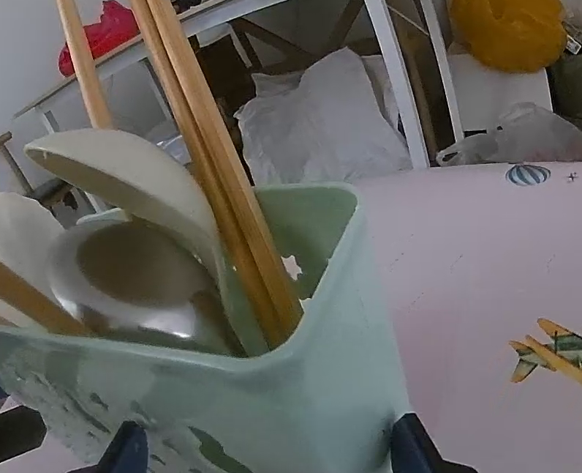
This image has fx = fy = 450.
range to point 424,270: 293 mm
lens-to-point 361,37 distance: 1653 mm
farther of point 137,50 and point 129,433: Point 137,50
